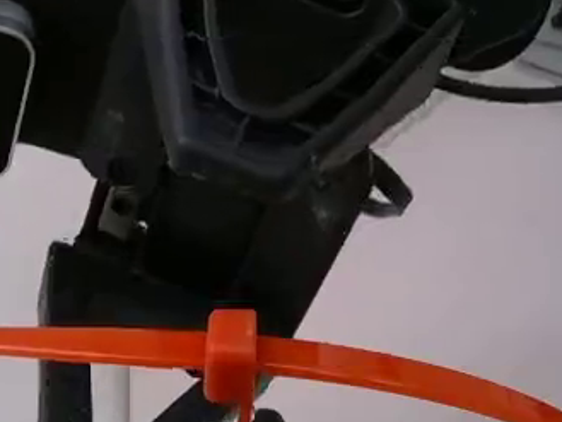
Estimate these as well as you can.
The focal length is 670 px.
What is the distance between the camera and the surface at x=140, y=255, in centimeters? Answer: 18.3cm.
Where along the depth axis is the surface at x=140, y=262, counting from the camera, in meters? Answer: 0.181m.
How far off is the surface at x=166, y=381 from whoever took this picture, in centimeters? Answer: 86.9cm.
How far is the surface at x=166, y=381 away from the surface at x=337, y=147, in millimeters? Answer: 819mm.
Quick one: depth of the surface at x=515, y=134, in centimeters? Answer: 77.5cm.
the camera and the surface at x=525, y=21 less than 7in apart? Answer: No.
